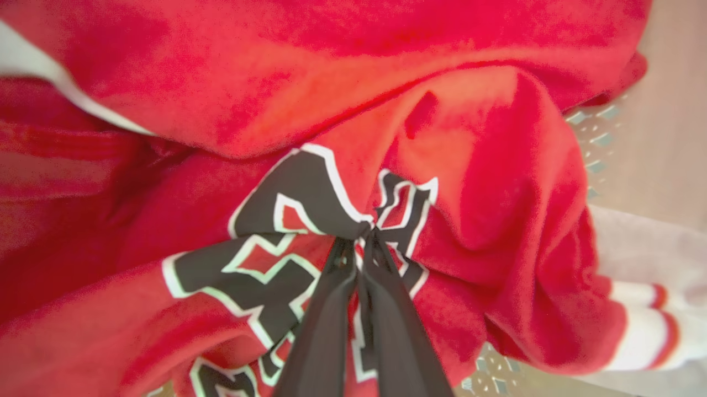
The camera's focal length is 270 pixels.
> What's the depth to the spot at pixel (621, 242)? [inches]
4.2 inches from the camera.
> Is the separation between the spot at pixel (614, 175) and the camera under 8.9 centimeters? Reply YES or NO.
NO
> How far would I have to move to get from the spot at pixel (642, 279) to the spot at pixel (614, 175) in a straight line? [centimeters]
Best guess: 4.5 centimeters.
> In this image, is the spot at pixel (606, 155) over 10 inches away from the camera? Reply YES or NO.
NO
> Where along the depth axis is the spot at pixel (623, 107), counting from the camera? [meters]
Close to 0.113 meters.
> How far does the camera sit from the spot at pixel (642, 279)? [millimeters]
It's about 98 millimeters away.
